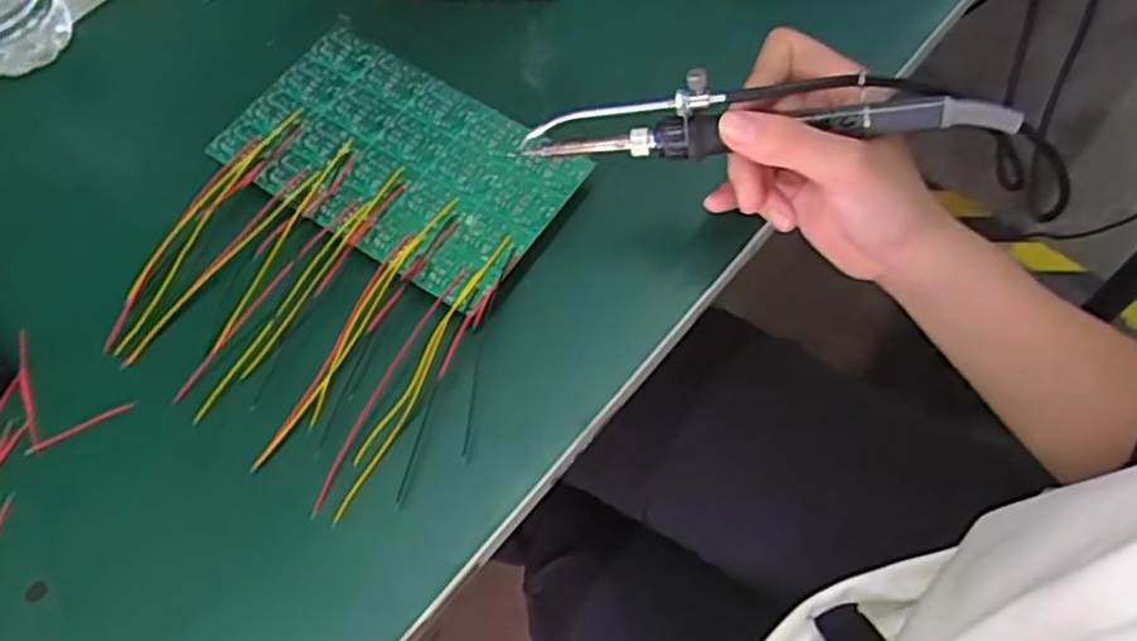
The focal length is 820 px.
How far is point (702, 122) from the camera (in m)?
0.34
